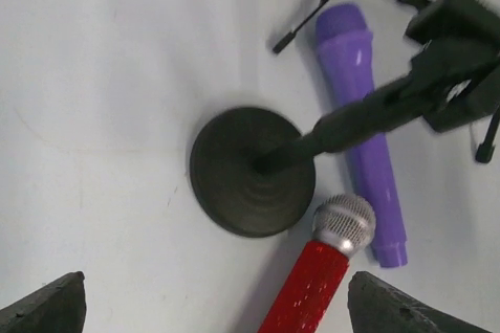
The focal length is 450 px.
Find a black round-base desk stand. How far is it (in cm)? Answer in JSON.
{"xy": [256, 202], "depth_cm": 35.8}
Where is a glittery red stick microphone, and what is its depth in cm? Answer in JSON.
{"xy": [343, 218], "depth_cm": 35.4}
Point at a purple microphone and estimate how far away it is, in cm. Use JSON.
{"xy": [343, 30], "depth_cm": 37.9}
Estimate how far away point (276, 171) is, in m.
0.34
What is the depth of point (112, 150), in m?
0.34
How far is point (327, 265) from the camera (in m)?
0.35
